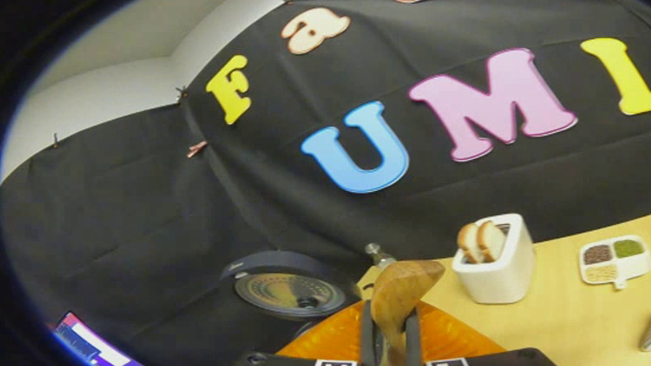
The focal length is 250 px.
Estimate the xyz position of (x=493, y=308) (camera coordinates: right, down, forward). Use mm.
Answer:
(346, 299, 371)

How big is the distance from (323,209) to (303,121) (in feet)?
1.24

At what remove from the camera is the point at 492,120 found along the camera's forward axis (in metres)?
0.48

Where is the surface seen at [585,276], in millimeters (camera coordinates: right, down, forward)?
(499, 193, 234)

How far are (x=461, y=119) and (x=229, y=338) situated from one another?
4.503ft

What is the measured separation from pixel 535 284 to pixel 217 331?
50.75 inches

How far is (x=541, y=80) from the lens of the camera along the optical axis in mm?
350

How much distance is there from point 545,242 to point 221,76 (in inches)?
50.68

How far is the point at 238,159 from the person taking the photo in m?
0.97

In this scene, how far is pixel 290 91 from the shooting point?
758mm

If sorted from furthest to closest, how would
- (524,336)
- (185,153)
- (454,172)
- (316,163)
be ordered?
(185,153), (316,163), (454,172), (524,336)

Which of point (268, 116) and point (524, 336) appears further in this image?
point (268, 116)

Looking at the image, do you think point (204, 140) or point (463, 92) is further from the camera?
point (204, 140)

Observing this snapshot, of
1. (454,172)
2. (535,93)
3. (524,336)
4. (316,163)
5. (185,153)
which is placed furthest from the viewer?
(185,153)

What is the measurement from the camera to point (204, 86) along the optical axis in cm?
90.5

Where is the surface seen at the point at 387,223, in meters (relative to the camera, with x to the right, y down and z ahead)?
(0.208, 0.156, 0.819)

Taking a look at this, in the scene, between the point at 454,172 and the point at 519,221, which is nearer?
the point at 519,221

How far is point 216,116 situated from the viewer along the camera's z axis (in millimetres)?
942

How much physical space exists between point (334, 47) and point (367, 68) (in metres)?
0.14

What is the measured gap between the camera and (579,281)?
0.806 feet

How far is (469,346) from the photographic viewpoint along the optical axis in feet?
0.21

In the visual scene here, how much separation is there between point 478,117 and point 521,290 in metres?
0.47

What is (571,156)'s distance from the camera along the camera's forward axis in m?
0.37
